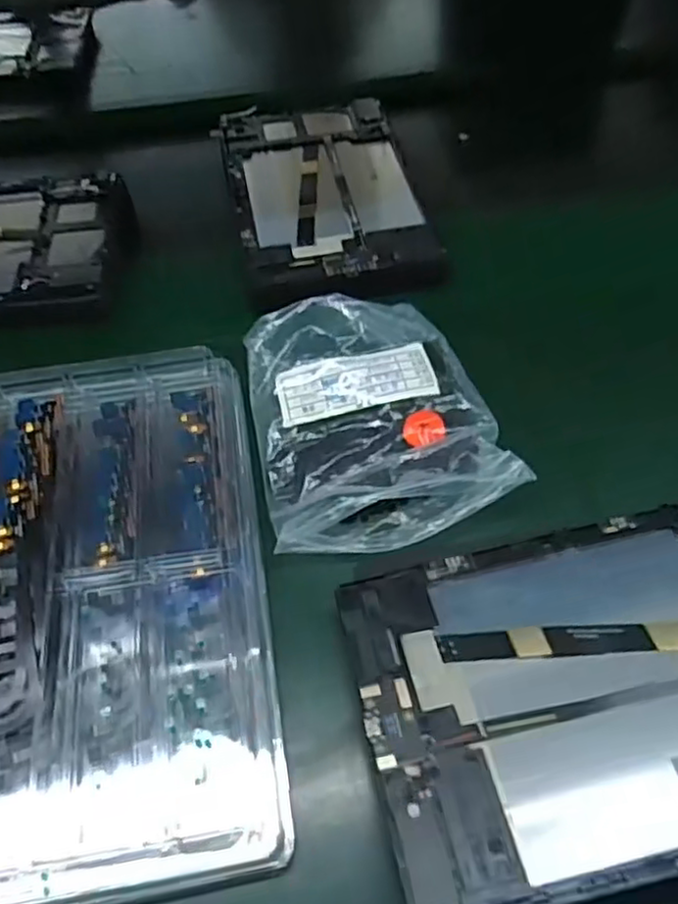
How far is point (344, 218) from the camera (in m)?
0.53
